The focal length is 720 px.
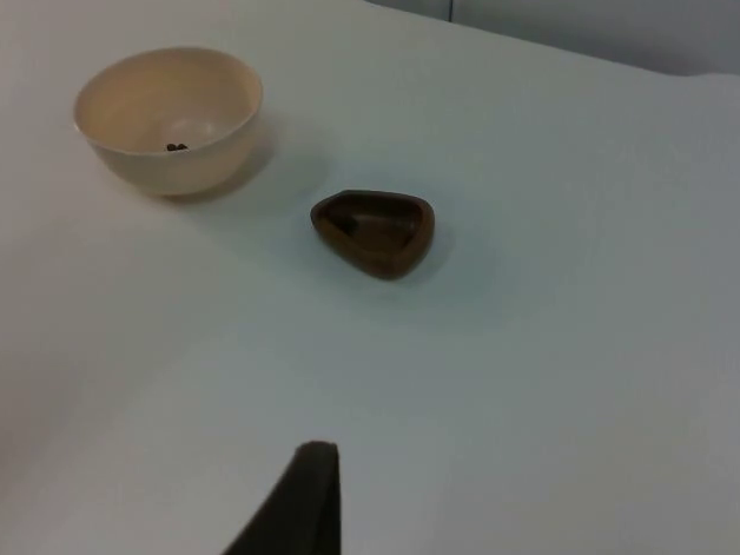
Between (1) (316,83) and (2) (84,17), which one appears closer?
(1) (316,83)

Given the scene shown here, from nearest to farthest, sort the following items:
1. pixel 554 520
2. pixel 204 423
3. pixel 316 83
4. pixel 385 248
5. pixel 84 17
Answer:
pixel 554 520, pixel 204 423, pixel 385 248, pixel 316 83, pixel 84 17

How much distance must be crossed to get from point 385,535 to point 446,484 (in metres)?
0.046

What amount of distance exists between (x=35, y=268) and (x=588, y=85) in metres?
0.504

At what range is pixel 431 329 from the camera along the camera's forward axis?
1.603 feet

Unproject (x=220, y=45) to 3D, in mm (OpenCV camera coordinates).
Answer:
(-152, -237, 745)

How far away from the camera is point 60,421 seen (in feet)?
1.466

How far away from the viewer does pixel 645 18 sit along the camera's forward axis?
2.294 feet

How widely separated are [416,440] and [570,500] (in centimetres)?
9.3

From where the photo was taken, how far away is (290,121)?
65.4cm

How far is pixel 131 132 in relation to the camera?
1.997ft

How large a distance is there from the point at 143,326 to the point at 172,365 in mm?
43

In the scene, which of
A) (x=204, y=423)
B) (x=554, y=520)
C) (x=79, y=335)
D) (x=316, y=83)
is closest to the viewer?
(x=554, y=520)

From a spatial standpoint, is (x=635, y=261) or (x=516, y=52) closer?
(x=635, y=261)

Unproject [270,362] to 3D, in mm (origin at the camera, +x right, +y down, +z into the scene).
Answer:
(-66, 56, 473)

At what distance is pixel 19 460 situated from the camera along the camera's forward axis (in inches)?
16.89

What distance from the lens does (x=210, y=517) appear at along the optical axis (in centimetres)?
40.1

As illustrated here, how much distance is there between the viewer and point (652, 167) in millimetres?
599

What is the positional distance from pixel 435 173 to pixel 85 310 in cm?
29.2

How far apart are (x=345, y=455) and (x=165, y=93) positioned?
366 millimetres

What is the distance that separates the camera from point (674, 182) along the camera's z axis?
1.921ft

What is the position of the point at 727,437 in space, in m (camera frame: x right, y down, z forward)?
(0.212, 0.095, 0.427)

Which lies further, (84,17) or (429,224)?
(84,17)
